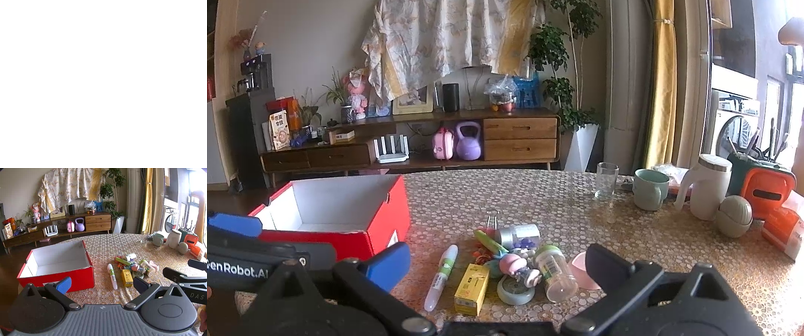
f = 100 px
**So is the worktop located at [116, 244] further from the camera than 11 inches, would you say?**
yep

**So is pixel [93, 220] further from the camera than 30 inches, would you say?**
yep

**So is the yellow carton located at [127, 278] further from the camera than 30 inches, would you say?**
nope

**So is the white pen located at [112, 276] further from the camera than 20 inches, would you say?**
nope

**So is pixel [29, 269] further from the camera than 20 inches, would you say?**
nope

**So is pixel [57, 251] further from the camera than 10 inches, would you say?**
yep

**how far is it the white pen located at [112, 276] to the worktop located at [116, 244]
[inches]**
12.2

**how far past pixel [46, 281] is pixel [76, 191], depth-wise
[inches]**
47.6

